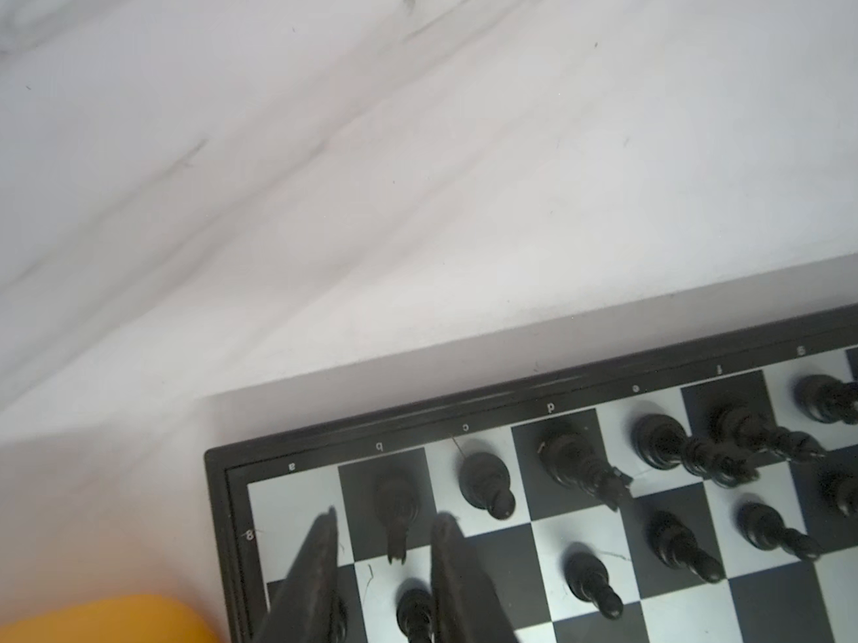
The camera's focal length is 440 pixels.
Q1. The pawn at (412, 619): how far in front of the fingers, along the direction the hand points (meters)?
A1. approximately 0.033 meters

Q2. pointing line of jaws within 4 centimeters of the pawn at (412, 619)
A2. no

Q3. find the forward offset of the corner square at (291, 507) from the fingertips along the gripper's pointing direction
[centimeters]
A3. approximately 5.9 centimeters

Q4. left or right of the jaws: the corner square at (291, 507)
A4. left

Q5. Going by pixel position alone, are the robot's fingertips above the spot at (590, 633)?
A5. yes

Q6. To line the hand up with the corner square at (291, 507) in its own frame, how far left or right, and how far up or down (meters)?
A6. 0.036 meters left / 0.062 meters down

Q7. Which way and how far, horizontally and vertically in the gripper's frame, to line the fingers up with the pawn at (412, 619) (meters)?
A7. 0.011 meters right / 0.087 meters down

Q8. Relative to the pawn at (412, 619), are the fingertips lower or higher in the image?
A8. higher

